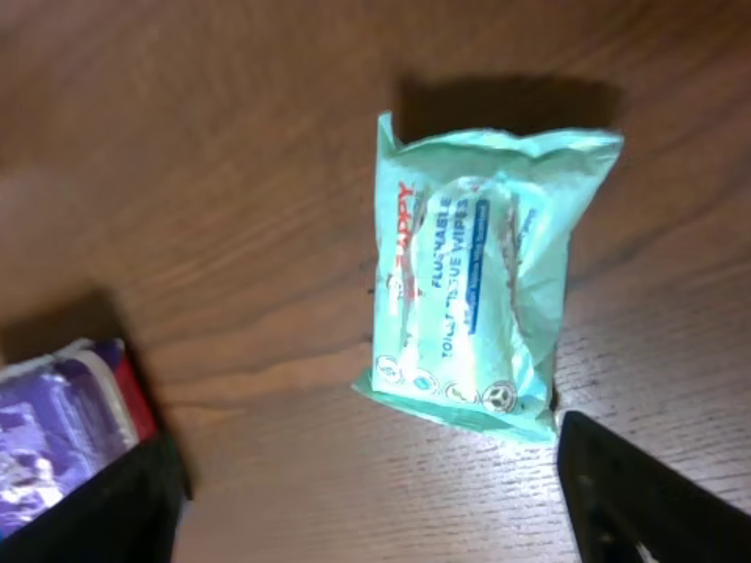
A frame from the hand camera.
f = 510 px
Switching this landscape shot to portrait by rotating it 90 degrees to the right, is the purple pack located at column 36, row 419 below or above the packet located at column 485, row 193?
Above
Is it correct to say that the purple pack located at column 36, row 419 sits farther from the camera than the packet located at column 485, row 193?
Yes
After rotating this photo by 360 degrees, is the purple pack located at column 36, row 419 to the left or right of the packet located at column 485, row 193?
Left
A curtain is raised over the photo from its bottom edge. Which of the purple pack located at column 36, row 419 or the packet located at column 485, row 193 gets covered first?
The purple pack
